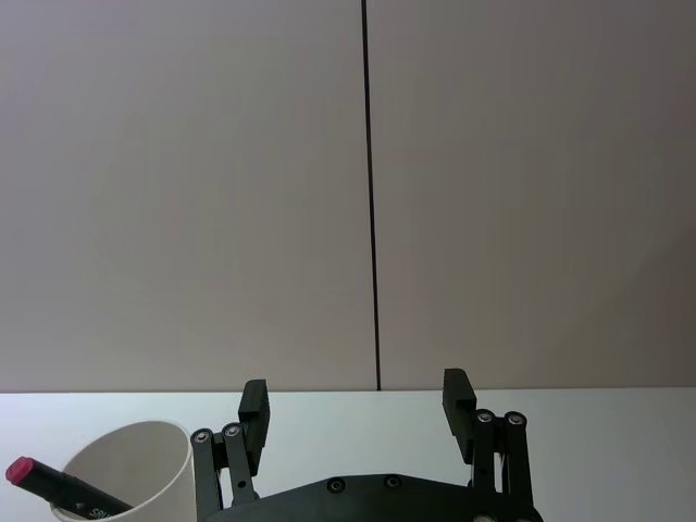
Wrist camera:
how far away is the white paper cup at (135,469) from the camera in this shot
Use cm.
33.0 centimetres
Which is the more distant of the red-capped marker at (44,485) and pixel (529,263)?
pixel (529,263)
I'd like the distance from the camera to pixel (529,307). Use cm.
46.2 centimetres
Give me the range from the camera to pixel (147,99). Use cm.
42.0 centimetres
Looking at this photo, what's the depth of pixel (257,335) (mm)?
511 millimetres
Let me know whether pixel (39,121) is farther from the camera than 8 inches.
yes
